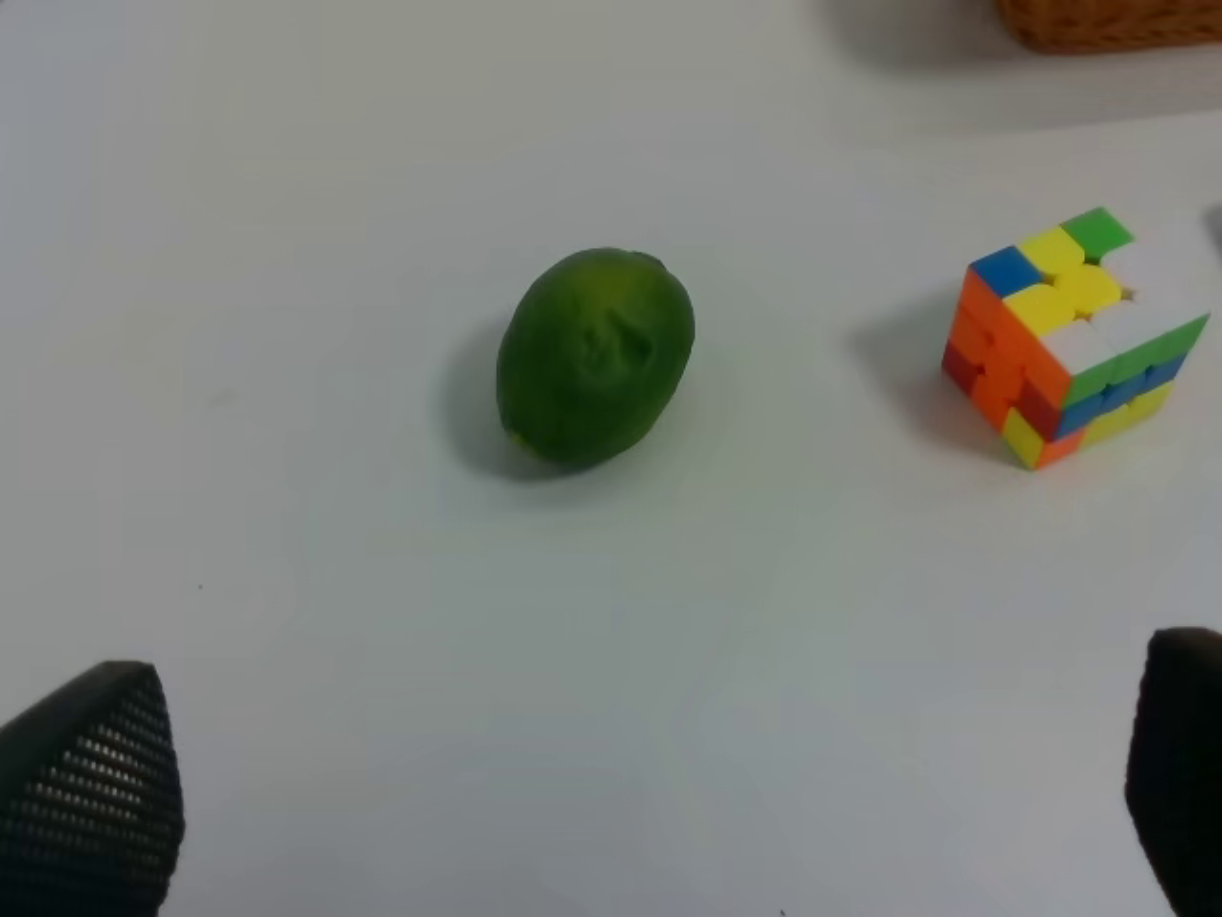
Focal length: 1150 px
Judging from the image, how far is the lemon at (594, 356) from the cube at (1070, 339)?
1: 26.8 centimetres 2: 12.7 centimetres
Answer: 2
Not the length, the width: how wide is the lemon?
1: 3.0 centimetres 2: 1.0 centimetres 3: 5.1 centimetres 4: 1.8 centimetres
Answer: 3
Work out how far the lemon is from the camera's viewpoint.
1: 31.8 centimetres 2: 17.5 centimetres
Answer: 1
